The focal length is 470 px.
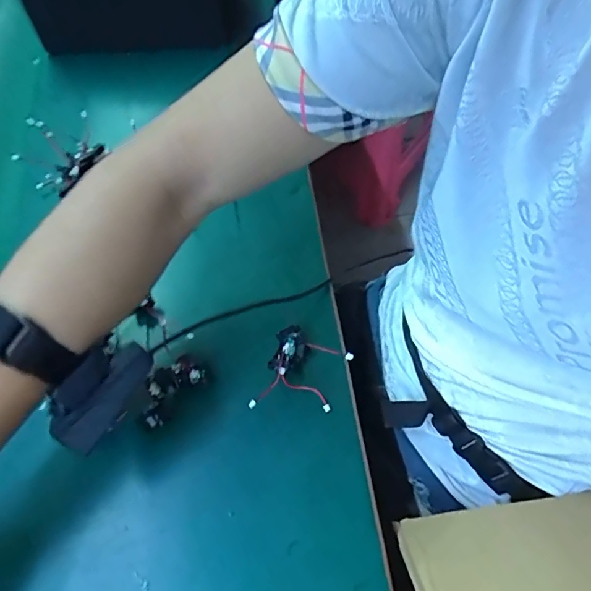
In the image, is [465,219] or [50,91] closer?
[465,219]

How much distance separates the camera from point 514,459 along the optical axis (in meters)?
0.394

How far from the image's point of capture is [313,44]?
0.809 feet

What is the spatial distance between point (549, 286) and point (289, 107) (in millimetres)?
178

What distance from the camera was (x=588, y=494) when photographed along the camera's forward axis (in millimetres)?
363

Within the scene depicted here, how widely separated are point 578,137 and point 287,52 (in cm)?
15.1

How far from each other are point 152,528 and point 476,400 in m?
0.271

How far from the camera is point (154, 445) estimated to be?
13.47 inches

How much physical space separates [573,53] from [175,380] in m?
0.316

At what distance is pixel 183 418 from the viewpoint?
0.353m

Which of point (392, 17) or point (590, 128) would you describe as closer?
point (590, 128)

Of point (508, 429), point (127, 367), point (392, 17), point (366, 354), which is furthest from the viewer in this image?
point (366, 354)

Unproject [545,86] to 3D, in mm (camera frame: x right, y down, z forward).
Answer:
(118, -99, 220)

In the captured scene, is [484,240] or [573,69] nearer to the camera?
[573,69]

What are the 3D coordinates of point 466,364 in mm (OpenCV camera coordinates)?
(144, 58, 392)

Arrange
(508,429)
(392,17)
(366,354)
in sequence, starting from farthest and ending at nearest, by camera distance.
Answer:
(366,354) → (508,429) → (392,17)

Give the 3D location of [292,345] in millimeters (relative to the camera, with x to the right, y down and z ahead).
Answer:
(-2, 40, 373)

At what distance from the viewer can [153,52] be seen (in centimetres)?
68.9

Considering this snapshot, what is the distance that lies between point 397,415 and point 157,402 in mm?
211

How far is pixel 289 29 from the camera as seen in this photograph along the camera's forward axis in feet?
0.824

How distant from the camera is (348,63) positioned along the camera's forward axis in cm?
24.8

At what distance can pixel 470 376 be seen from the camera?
1.277 feet

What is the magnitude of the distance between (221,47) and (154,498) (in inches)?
29.62
